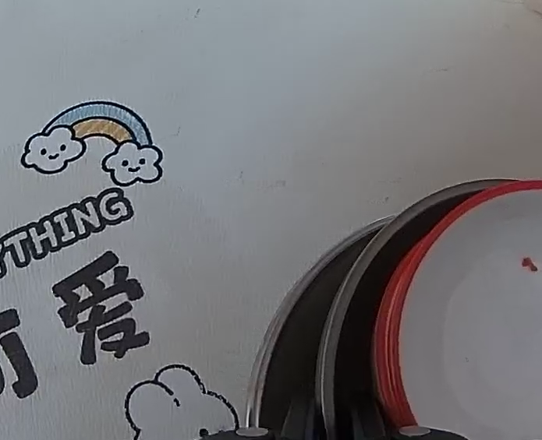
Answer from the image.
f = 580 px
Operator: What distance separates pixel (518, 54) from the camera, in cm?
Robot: approximately 29.4 cm
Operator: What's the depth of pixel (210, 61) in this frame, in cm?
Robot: approximately 25.4 cm
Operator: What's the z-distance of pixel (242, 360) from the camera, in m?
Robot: approximately 0.213 m
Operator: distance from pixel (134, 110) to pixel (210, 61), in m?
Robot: approximately 0.042 m
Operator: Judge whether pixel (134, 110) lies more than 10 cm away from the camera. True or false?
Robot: true
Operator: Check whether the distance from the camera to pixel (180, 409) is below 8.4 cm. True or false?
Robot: false
